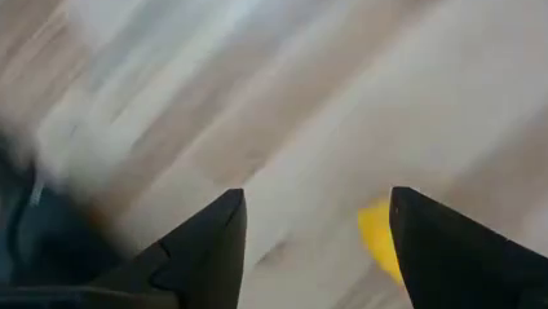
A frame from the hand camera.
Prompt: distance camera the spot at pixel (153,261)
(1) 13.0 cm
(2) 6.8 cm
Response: (2) 6.8 cm

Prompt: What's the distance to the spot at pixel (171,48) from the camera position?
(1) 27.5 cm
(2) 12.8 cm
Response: (1) 27.5 cm

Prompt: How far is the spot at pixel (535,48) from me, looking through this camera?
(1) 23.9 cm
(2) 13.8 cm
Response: (1) 23.9 cm

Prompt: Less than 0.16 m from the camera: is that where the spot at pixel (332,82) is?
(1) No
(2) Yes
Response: (1) No

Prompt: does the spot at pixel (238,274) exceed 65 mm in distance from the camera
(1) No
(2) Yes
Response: (2) Yes

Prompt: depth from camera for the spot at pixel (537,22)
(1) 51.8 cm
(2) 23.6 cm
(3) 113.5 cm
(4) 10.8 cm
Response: (2) 23.6 cm

